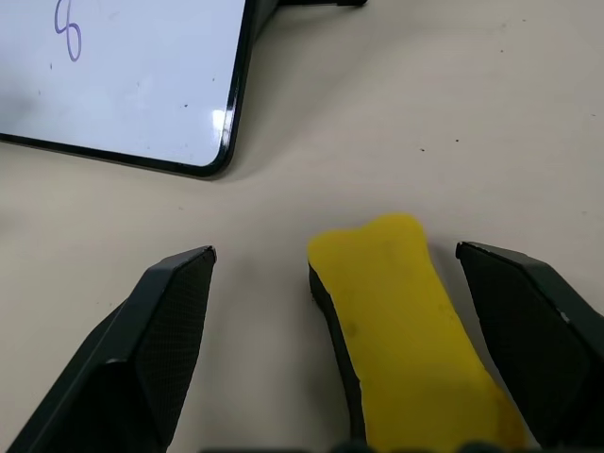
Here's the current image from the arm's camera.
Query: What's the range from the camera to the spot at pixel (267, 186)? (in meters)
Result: 0.146 m
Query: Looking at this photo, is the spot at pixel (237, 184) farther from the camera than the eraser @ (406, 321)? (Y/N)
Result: Y
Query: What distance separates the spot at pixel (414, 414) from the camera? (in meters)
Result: 0.079 m
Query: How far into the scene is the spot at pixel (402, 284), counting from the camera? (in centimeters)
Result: 9.7 cm
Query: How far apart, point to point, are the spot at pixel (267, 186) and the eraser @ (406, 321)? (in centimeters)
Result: 7.7 cm
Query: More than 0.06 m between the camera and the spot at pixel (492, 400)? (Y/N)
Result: Y
